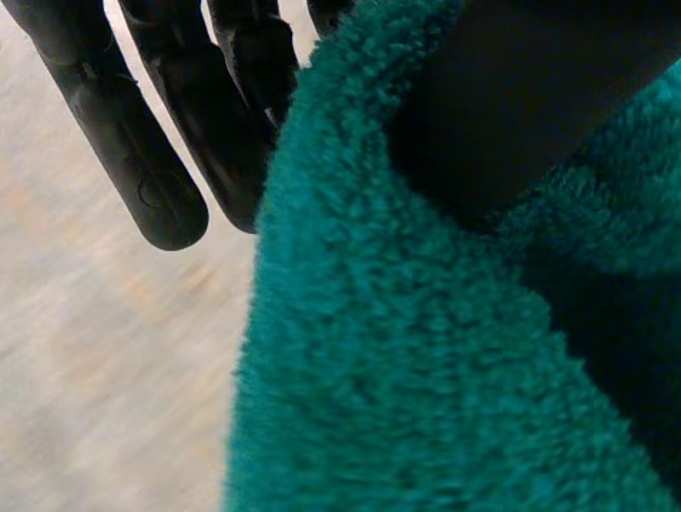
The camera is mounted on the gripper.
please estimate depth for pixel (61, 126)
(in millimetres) About 576 mm
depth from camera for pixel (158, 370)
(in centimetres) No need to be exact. About 55 cm
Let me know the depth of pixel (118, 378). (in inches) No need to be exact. About 22 in
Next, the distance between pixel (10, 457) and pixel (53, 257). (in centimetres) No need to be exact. About 20 cm
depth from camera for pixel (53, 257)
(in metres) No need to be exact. About 0.56 m
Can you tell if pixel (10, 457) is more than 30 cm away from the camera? Yes
